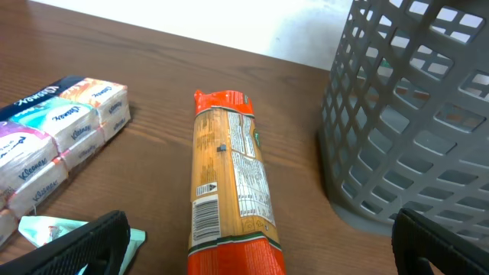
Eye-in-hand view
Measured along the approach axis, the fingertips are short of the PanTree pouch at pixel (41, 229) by 2 inches.
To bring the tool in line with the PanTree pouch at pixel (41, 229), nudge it left.
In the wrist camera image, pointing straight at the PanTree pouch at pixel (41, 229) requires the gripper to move down.
